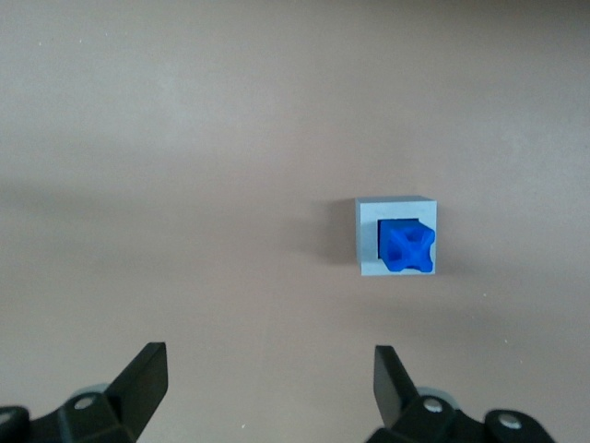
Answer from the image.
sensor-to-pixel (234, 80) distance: 0.490 meters.
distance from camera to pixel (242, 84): 0.490 meters.
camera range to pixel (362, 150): 0.494 meters.
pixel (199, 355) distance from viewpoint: 0.558 meters.
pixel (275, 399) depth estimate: 0.561 meters.
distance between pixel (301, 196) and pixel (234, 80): 0.185 meters.
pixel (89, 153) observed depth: 0.519 meters.
